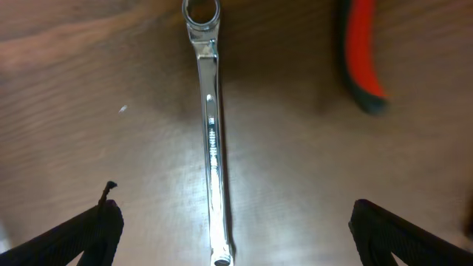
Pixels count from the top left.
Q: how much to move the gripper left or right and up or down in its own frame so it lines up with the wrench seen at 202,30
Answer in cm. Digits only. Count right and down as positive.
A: [-2, -7]
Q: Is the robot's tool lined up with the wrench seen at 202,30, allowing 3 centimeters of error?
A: No
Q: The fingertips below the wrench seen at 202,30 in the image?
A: Yes
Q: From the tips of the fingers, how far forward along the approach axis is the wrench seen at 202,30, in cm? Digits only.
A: 6
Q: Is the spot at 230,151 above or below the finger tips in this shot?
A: Above
